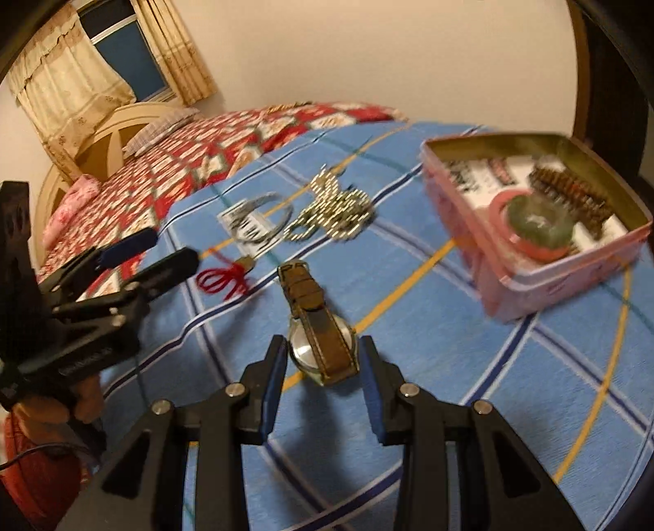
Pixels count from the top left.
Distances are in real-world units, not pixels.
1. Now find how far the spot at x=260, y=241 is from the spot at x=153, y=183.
~21.6 inches
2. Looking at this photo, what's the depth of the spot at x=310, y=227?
~8.5 inches
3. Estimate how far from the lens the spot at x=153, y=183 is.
~21.1 inches
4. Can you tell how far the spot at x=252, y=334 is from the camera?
~6.2 inches
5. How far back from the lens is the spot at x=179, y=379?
~5.6 inches
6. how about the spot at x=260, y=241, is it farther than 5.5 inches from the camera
Yes
